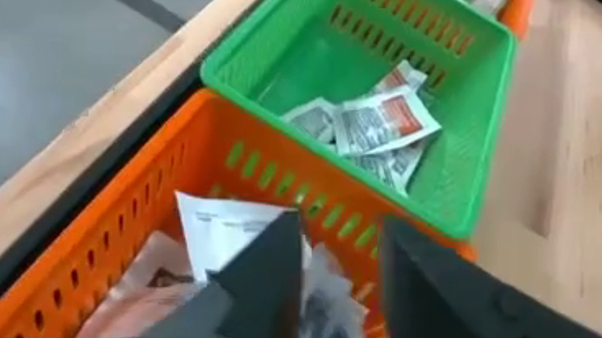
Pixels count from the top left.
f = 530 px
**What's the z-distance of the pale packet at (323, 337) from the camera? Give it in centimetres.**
I'd estimate 14.6 cm.

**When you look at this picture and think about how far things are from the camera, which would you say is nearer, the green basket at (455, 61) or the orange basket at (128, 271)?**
It looks like the orange basket is nearer.

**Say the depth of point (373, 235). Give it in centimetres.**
19.3 cm or so.

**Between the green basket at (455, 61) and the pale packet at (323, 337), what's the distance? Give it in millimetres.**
Looks like 200 mm.

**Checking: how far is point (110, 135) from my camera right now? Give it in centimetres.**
Its depth is about 22.0 cm.

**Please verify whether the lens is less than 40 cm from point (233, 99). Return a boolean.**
True

